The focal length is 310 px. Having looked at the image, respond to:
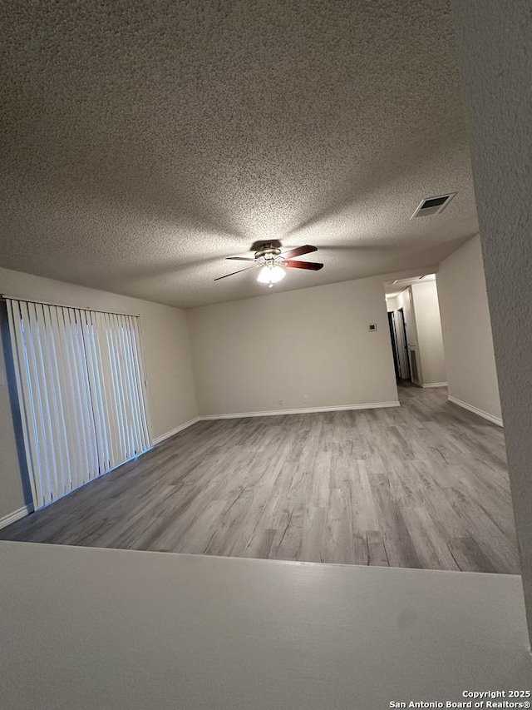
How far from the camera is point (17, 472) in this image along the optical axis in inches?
121

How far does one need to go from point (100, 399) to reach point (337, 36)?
13.9ft

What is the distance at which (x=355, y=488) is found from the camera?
2.79m

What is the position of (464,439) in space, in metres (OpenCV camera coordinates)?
(2.34, 1.00, 3.71)

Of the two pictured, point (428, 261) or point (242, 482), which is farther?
point (428, 261)

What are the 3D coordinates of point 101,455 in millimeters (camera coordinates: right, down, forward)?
(-2115, 1296, 4047)

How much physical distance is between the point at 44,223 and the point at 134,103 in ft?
4.67

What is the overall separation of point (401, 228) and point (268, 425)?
12.1ft

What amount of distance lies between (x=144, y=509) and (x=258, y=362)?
3968 millimetres

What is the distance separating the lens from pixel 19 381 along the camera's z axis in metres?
3.12

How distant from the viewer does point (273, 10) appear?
3.42 ft

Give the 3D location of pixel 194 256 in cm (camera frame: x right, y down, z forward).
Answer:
(-79, -108, 344)

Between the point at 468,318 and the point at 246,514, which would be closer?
the point at 246,514

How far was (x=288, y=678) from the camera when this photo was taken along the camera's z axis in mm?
450

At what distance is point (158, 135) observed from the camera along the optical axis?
5.08ft

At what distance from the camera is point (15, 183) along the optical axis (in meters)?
1.78

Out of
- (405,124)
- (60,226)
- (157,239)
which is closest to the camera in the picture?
(405,124)

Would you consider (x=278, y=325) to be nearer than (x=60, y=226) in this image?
No

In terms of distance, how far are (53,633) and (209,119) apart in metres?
1.86

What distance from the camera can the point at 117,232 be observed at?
8.50 feet

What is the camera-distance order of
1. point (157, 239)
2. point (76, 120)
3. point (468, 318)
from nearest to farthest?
1. point (76, 120)
2. point (157, 239)
3. point (468, 318)

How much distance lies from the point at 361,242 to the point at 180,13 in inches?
118

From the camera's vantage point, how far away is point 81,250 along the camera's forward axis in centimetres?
290
